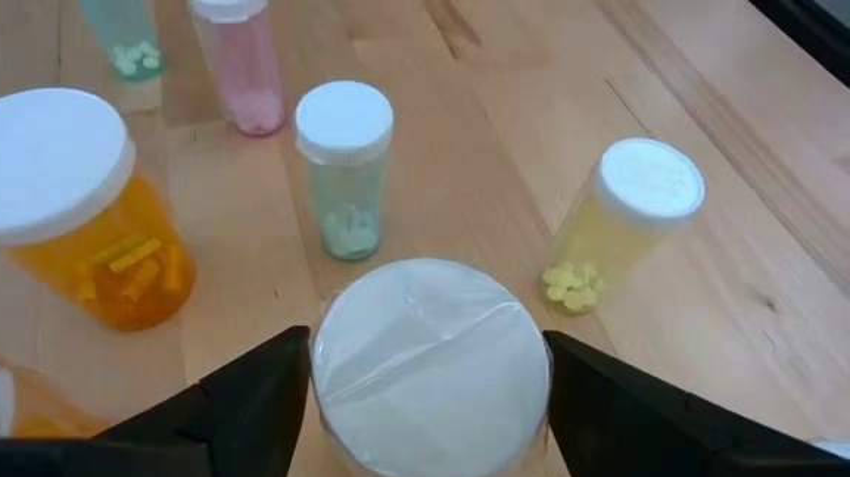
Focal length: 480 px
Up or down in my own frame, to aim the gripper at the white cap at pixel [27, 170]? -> up
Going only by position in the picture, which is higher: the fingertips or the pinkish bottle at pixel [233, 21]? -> The pinkish bottle at pixel [233, 21]
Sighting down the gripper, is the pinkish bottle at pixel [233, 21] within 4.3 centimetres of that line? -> No
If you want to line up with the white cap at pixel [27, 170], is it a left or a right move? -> left
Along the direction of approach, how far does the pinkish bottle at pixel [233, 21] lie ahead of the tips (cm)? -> 8.4
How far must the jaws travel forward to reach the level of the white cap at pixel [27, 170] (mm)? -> 19
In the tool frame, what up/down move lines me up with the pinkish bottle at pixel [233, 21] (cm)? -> 8.0 up
